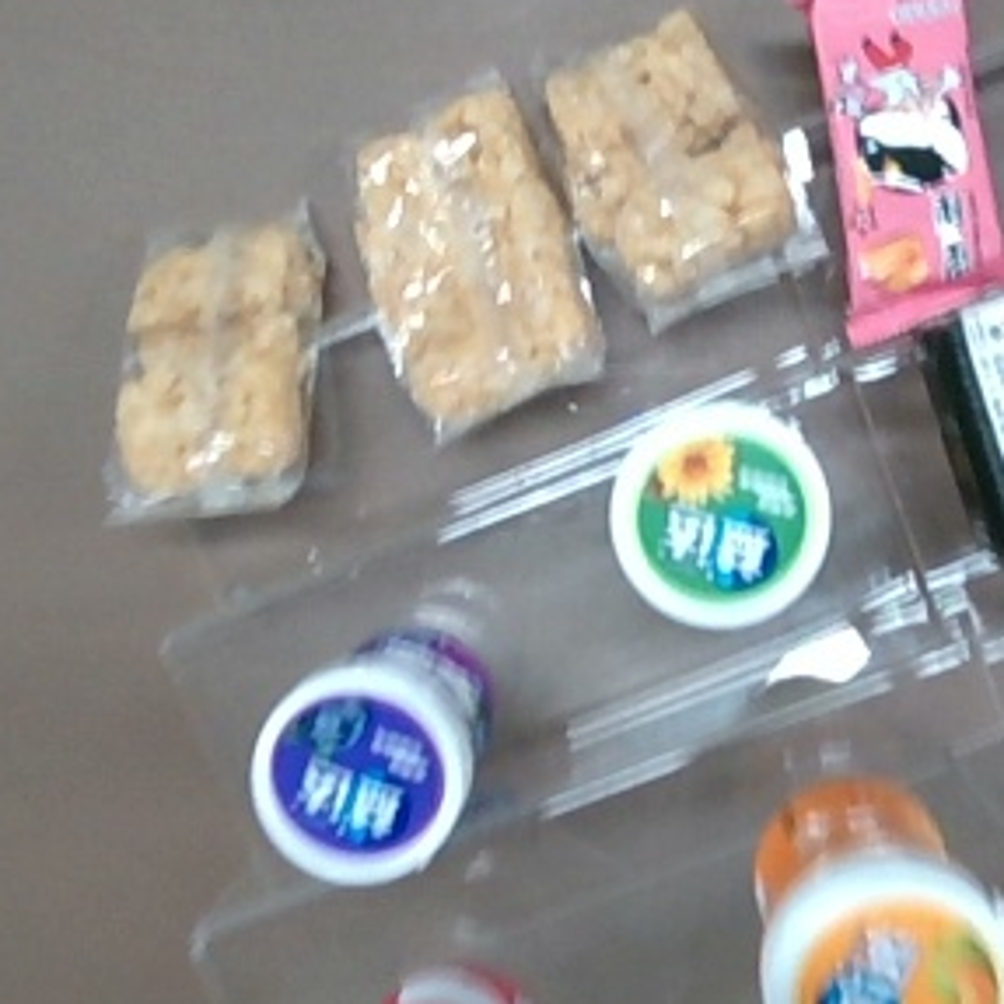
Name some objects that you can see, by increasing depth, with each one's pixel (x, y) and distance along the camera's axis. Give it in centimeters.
1. white bottle green label: [722, 519], 33.5 cm
2. white bottle purple label: [358, 771], 34.4 cm

